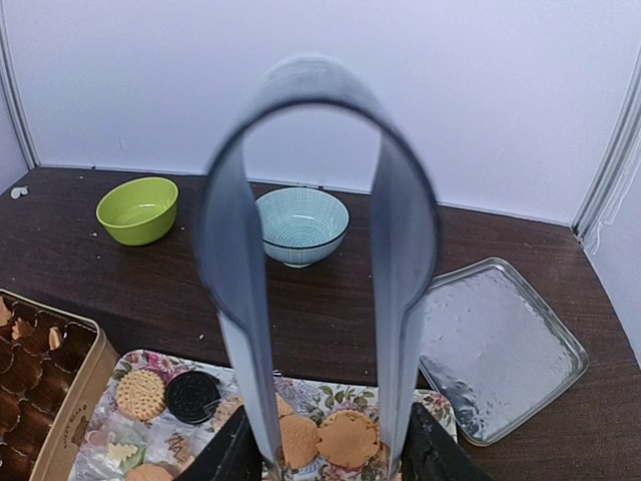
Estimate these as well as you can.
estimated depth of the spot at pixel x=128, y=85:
47.2 centimeters.
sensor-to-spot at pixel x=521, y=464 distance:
21.3 centimeters.
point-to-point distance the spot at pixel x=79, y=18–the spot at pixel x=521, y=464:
84.6 centimeters.
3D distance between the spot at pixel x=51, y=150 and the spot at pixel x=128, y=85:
30.1 centimeters.
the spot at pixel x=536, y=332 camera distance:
32.3 centimeters.
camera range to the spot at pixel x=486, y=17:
35.2 centimeters.
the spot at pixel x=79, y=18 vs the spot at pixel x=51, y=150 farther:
The spot at pixel x=51, y=150.
